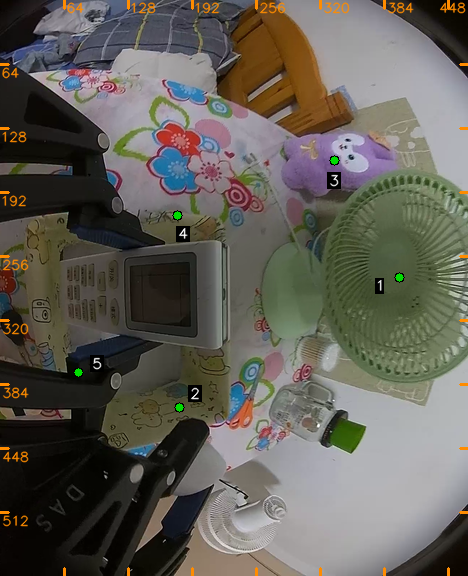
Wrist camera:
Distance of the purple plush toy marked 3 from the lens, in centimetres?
28.5 cm.
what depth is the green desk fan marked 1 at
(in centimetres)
13.8 cm.
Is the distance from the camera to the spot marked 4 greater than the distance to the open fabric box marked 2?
No.
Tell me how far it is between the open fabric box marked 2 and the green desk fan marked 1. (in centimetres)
24.5 cm.
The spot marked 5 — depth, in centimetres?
6.2 cm.
